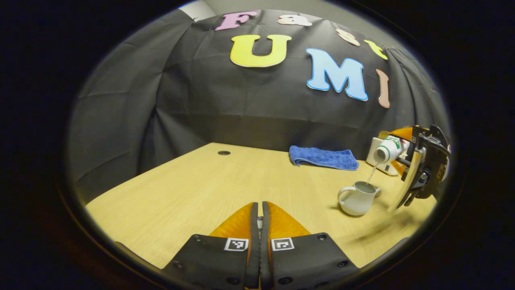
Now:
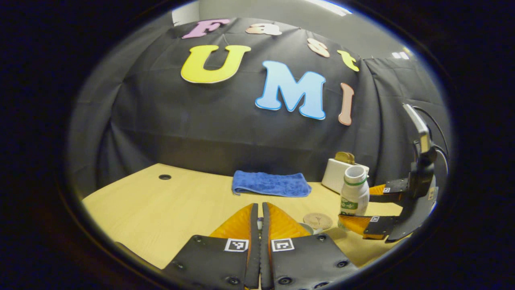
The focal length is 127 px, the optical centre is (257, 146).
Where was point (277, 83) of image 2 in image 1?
[323, 67]
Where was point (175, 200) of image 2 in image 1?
[241, 170]
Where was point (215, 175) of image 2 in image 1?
[271, 151]
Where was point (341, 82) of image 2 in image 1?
[376, 69]
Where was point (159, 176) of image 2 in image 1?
[218, 153]
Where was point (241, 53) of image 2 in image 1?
[284, 41]
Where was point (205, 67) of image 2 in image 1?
[254, 53]
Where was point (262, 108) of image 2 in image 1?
[313, 89]
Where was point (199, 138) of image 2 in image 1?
[257, 116]
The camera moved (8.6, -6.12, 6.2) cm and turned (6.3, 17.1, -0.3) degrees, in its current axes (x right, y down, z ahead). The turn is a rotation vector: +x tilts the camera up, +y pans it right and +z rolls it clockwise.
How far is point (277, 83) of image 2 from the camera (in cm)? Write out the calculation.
Same point in image 1: (323, 67)
Lens distortion: too large to triangulate
Depth by eye ≈ 57.2 cm
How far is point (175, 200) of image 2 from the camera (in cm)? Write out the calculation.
Same point in image 1: (241, 170)
Lens distortion: too large to triangulate
Depth by eye ≈ 30.8 cm
